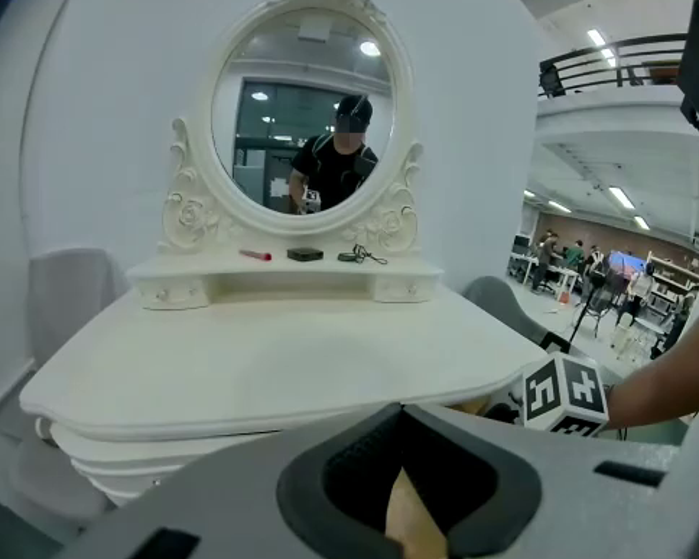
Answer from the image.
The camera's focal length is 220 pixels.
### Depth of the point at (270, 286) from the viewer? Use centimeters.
Around 55 centimeters.

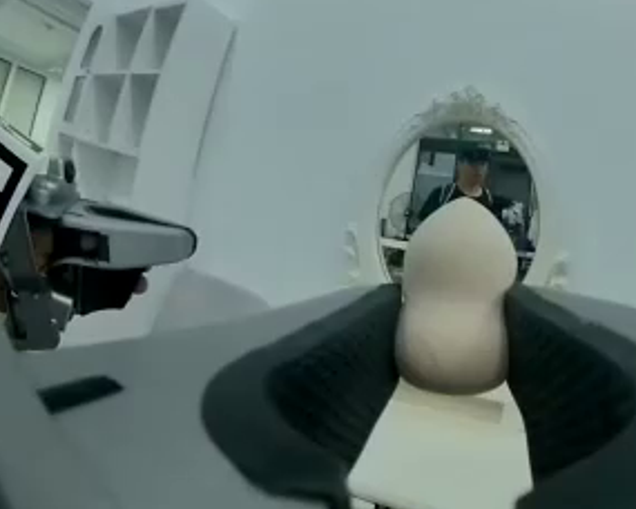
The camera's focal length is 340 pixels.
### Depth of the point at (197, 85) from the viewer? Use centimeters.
Around 132 centimeters.

